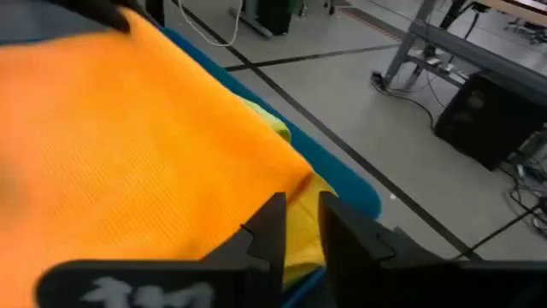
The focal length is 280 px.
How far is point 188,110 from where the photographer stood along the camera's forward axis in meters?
0.17

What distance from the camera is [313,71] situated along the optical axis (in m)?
2.32

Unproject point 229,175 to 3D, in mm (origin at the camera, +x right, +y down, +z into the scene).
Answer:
(-25, 12, 155)

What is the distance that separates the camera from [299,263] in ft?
0.43

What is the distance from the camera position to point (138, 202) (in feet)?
0.48

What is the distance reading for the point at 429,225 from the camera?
1.38 meters

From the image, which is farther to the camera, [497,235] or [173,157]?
[497,235]

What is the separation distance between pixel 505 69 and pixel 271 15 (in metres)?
1.95

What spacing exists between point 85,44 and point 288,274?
0.20 m

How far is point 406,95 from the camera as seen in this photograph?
2.36m

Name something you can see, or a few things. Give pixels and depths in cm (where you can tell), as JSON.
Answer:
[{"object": "pale yellow towel", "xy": [298, 227]}, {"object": "orange towel", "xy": [128, 146], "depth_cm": 16.5}]

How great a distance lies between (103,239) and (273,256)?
0.369 feet

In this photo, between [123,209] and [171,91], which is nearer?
[123,209]

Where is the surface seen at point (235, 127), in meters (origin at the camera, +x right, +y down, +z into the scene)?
(-0.022, -0.016, 0.159)

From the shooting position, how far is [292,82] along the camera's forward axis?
2.11m

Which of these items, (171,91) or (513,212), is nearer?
(171,91)

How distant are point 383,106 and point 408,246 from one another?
2.27 m

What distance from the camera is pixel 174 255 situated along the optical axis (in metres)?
0.13
